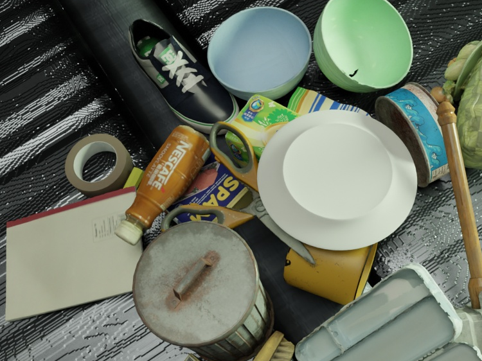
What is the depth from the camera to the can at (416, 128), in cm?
76.1
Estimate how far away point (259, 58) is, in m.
0.838
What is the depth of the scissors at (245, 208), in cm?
72.2
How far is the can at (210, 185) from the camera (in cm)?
81.1
